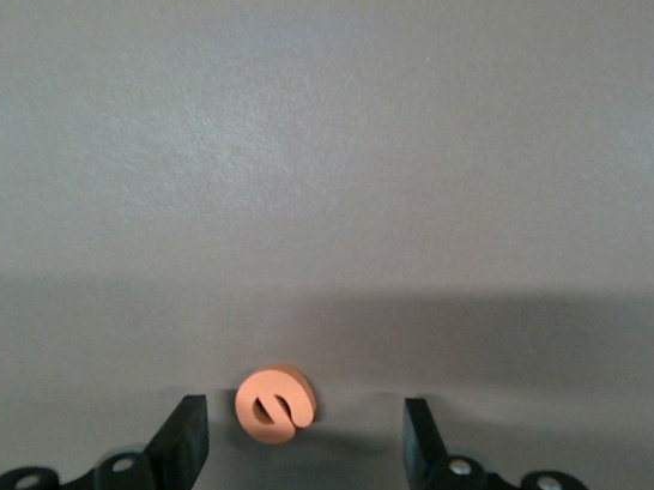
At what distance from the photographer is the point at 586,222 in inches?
5.98

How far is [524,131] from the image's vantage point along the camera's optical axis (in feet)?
0.504

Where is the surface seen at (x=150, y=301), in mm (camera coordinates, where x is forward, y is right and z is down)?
(172, -65, 21)

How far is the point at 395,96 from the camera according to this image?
15.9 cm

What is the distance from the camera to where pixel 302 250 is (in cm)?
16.4

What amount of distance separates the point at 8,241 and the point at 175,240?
6.7 centimetres

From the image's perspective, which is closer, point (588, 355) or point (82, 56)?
point (588, 355)

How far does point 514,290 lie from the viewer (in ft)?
0.509

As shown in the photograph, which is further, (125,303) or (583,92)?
(125,303)

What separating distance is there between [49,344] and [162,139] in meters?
0.089

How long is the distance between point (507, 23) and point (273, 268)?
0.115m

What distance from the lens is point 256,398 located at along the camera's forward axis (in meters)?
0.162

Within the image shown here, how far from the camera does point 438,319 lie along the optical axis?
15.8 centimetres

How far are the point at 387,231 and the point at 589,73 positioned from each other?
8.5 centimetres

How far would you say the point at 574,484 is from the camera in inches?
4.00

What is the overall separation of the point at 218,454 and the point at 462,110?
0.150m

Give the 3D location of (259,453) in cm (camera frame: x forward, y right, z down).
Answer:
(16.8, -2.5, 7.6)

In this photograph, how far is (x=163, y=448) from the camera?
122 millimetres

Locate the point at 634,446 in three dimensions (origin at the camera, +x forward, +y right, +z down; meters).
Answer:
(0.152, 0.104, 0.068)

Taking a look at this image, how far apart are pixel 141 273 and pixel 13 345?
2.36 inches
